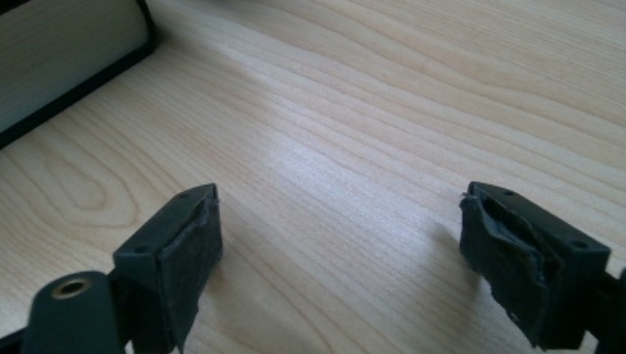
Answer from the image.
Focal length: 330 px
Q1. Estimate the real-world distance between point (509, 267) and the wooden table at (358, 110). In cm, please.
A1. 8.0 cm

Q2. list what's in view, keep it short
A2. gripper fingers, wood-grain surface, black-edged object

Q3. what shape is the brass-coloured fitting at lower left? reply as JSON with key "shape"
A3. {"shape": "ring"}

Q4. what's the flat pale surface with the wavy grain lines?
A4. wood-grain tabletop

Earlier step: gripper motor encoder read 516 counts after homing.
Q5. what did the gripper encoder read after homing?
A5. It read 516 counts after homing.

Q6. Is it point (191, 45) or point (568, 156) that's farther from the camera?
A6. point (191, 45)

